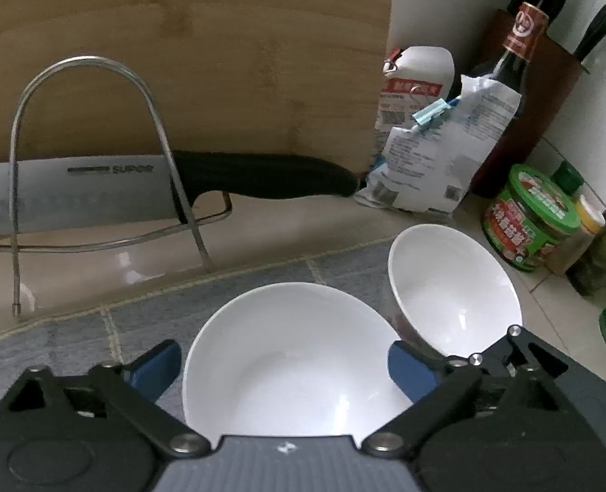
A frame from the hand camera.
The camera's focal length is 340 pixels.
If I'm looking through this camera, how far away is the point at (208, 247)?
a: 1.143 m b: 2.496 m c: 0.523 m d: 0.239 m
d
If I'm looking through this camera, how far away is the point at (264, 387)?
a: 0.376 m b: 0.788 m c: 0.179 m d: 1.651 m
c
If I'm looking through this camera, how far away is the point at (169, 253)?
a: 0.128 m b: 0.227 m c: 0.072 m
b
If I'm looking through this camera, how far away is the point at (418, 245)?
a: 0.233 m b: 0.118 m
a
If I'm looking through this camera, how far away is the point at (231, 41)?
a: 0.102 m b: 0.160 m c: 0.065 m
b
If I'm looking through this camera, how far away is the point at (78, 303)?
a: 0.184 m b: 0.373 m c: 0.262 m d: 0.532 m
a
depth of the point at (431, 120)
a: 0.125 m b: 0.258 m
b
Straight-line distance, the point at (208, 247) to the point at (264, 387)?
a: 0.188 m b: 0.111 m
b
